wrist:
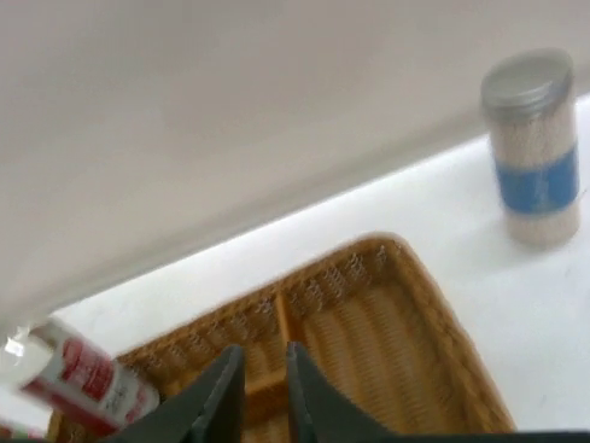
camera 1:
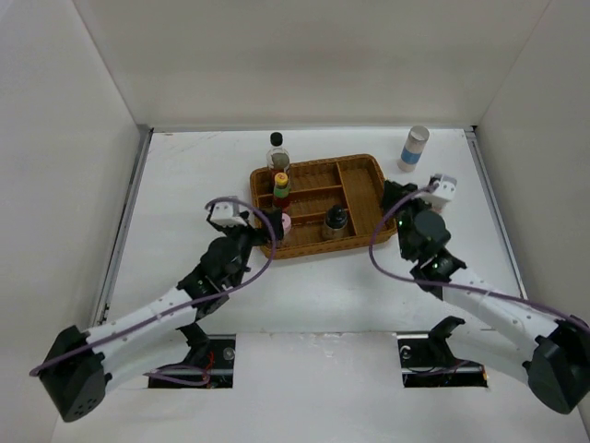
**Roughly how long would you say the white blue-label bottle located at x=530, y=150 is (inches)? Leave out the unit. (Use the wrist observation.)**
6.1

